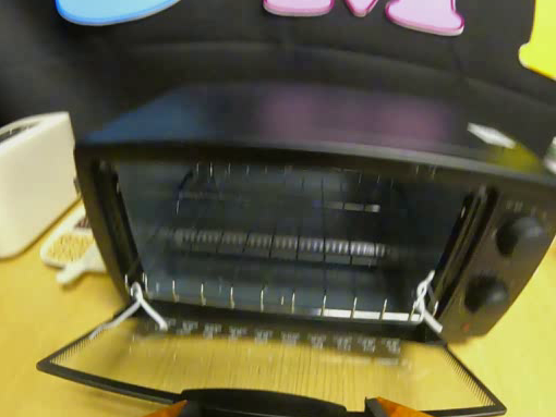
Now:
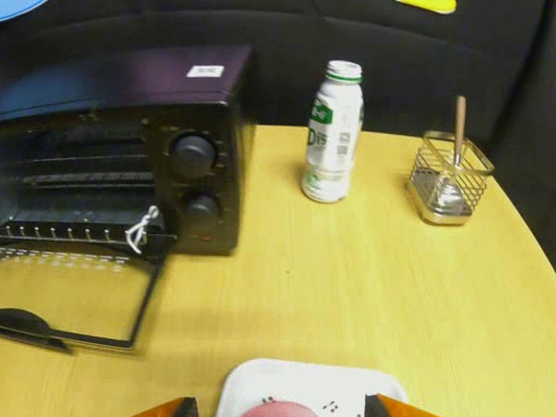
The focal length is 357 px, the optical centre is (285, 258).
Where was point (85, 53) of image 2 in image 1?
[209, 82]
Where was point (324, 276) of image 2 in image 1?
[552, 356]
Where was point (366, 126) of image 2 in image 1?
hidden
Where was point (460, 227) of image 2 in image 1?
out of view
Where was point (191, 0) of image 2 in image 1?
[335, 38]
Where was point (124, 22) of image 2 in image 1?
[258, 51]
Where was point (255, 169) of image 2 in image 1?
hidden
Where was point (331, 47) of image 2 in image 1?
[468, 110]
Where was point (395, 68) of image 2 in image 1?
[517, 135]
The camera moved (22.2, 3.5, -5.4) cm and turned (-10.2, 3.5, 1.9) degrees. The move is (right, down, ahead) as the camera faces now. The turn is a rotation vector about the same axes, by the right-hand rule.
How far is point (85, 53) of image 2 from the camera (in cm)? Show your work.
In image 1: (209, 82)
Lens distortion: too large to triangulate
Estimated depth ≈ 50.9 cm
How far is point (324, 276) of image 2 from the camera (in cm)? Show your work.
In image 1: (552, 356)
Lens distortion: too large to triangulate
Estimated depth ≈ 36.8 cm
